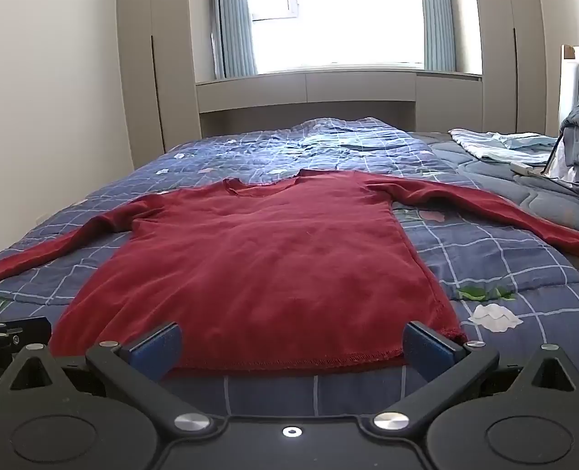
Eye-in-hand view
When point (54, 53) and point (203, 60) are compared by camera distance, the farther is point (203, 60).
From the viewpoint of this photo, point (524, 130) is 1.9 meters away.
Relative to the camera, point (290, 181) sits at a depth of 0.7 meters.
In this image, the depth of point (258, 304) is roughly 0.3 meters.
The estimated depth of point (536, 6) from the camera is 1.5 meters.
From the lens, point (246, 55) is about 2.3 meters away.
